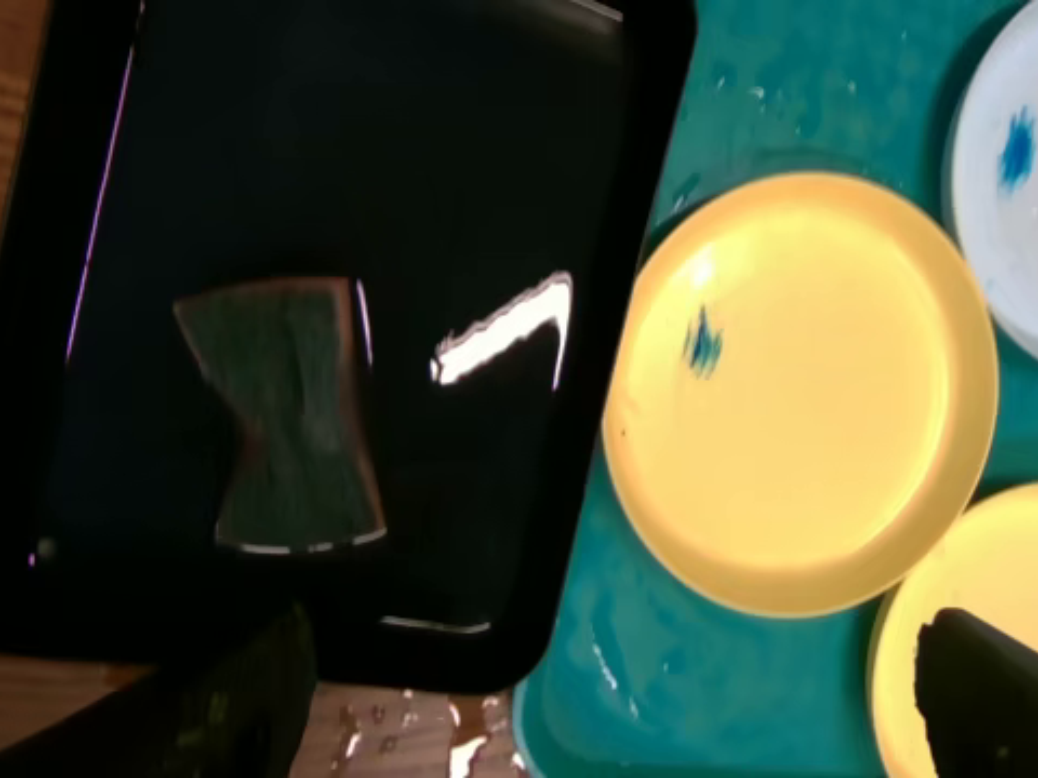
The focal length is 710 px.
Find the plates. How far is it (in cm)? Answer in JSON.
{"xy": [801, 390], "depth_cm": 31.2}
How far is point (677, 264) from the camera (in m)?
0.29
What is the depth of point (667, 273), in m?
0.28
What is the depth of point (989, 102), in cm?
31.5
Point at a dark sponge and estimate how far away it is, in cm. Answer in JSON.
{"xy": [282, 416], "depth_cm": 23.5}
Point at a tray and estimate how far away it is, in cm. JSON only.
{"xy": [790, 98], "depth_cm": 30.3}
